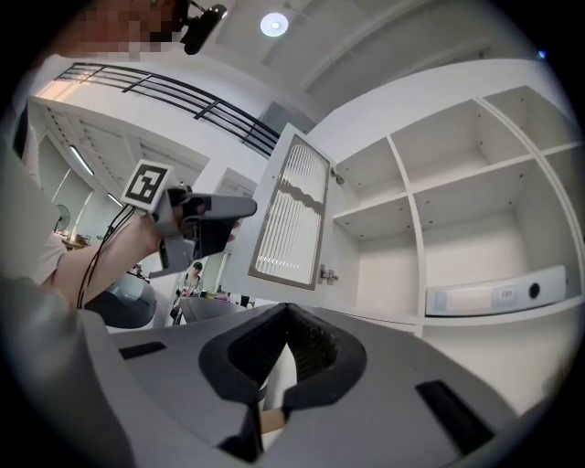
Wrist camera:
Camera-wise, point column 300, row 325 or the door at column 290, row 213, which is closer? Return JSON. -> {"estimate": "point column 300, row 325"}
Given point column 329, row 319 and point column 270, row 247, return the one closer to the camera. Return JSON. -> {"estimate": "point column 329, row 319"}
Which one is more distant from the lens: point column 351, row 313 or point column 303, row 163? Return JSON. -> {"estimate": "point column 303, row 163"}
